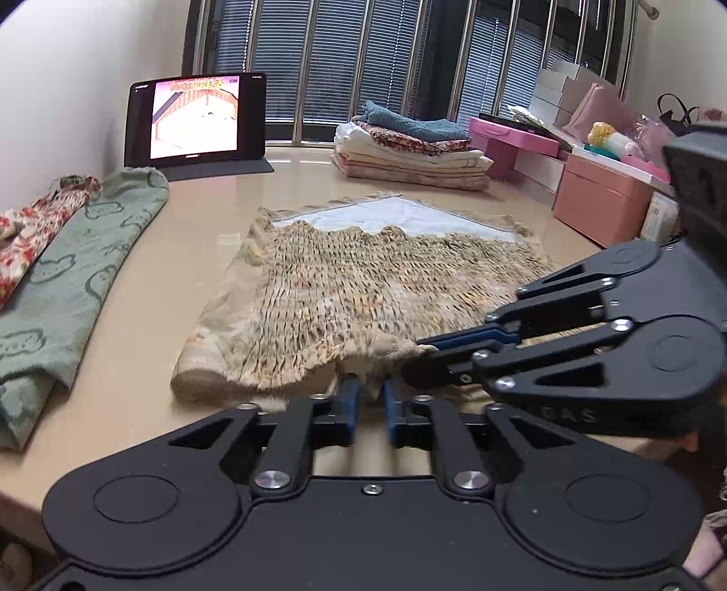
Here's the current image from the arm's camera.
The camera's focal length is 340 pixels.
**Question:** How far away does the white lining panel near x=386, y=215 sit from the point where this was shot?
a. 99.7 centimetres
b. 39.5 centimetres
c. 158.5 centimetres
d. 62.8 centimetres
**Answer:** b. 39.5 centimetres

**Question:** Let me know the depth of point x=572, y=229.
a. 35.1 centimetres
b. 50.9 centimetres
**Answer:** b. 50.9 centimetres

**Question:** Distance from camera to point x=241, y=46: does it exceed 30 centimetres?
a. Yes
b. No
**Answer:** a. Yes

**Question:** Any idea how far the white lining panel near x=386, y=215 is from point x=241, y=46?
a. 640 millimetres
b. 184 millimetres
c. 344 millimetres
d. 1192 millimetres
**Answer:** a. 640 millimetres

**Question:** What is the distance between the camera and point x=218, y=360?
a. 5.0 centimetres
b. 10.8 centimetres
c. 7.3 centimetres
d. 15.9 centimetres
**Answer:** d. 15.9 centimetres

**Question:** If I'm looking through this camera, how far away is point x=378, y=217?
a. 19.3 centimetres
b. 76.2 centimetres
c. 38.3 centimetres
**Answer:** c. 38.3 centimetres

